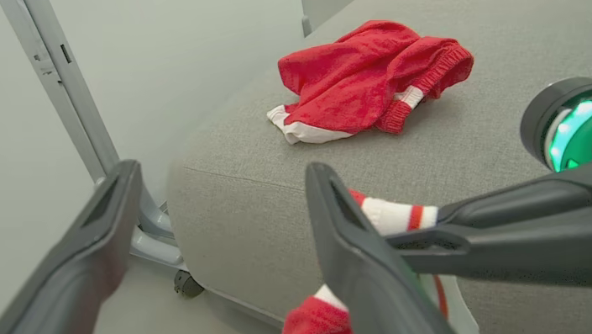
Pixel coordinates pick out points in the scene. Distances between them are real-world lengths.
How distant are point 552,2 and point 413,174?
1.587 ft

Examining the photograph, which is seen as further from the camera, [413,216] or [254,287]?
[254,287]

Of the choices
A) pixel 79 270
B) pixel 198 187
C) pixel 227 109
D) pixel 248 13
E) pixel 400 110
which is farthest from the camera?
pixel 248 13

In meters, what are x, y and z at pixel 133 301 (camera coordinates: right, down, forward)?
(-0.323, 0.274, 0.796)

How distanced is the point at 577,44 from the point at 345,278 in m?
0.634

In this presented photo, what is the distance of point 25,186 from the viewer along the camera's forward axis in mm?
632

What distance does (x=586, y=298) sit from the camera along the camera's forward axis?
379 mm

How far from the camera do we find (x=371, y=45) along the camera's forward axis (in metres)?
0.476

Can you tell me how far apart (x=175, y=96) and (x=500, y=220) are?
0.885 m

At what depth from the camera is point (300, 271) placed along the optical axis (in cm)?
49.8

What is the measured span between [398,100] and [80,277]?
17.13 inches

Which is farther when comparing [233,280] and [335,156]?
[233,280]

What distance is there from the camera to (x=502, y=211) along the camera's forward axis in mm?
146

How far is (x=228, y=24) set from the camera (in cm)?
109.1

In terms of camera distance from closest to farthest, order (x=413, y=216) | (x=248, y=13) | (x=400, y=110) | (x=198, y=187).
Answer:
(x=413, y=216)
(x=400, y=110)
(x=198, y=187)
(x=248, y=13)

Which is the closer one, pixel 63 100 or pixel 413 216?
pixel 413 216

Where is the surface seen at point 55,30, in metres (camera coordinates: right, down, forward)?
(-0.419, -0.242, 0.655)

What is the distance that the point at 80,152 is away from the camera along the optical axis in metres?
0.726

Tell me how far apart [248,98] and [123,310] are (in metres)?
0.491

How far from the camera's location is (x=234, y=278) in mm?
583

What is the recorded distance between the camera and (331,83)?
0.492m

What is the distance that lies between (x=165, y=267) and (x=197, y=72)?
18.71 inches

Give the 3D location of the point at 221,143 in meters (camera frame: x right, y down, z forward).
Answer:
(-0.103, -0.032, 0.569)
